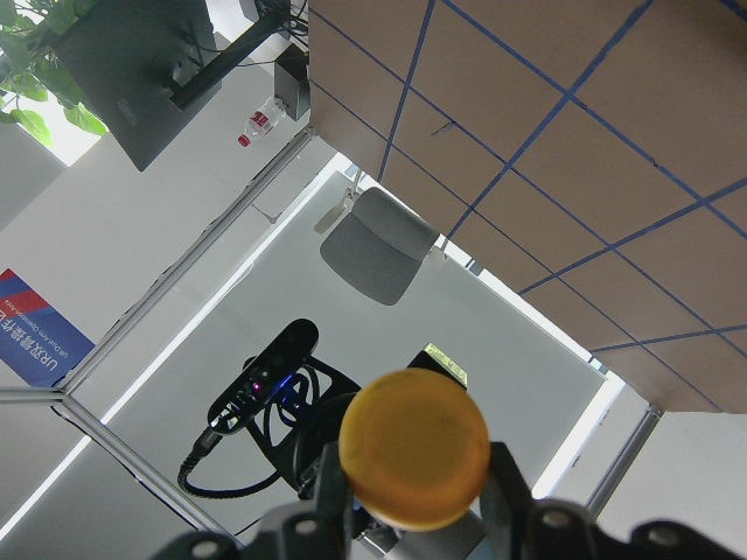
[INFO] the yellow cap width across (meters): 0.041
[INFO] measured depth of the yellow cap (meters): 0.152
